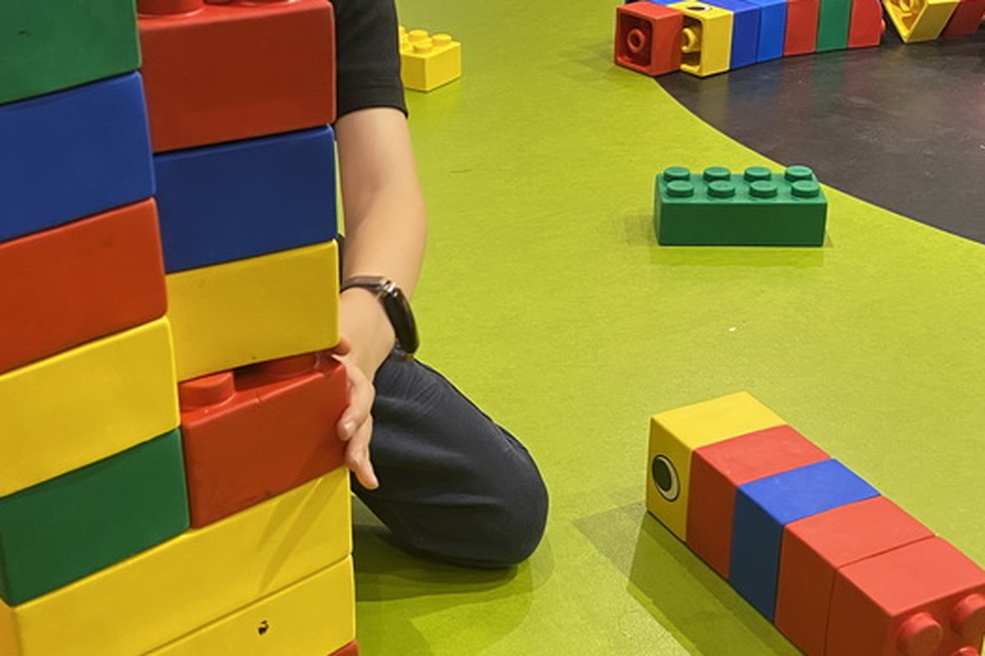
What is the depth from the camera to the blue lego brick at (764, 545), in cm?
126.4
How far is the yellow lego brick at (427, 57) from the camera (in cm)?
264.8
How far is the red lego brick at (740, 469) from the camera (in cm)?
132.4
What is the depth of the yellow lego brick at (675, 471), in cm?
139.0
